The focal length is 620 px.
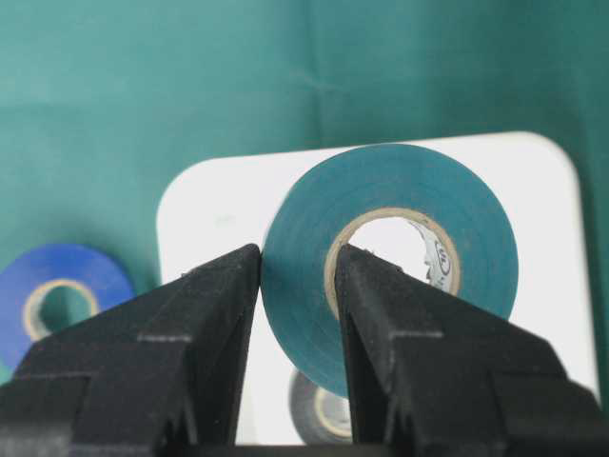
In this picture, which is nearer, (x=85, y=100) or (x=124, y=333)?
(x=124, y=333)

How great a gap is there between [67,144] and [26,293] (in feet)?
0.271

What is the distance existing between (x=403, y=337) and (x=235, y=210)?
0.264 meters

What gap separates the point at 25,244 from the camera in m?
0.329

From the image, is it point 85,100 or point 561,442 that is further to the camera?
point 85,100

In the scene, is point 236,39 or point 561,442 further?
point 236,39

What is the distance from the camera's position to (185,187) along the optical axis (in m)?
0.302

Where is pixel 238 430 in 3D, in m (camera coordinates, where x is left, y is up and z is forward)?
(0.034, -0.108, 0.345)

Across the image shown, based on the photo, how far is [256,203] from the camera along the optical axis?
0.347 metres

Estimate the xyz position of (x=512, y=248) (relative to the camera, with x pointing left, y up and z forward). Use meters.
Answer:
(-0.053, -0.003, 0.153)

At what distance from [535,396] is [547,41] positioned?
1.139 ft

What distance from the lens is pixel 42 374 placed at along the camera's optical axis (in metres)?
0.080

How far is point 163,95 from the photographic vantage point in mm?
341

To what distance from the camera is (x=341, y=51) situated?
35.5 cm

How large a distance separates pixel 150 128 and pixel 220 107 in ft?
0.131

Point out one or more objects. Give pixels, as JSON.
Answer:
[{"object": "green tape roll", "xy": [390, 258]}]

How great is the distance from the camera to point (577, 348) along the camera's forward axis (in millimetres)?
334

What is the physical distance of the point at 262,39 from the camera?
349mm
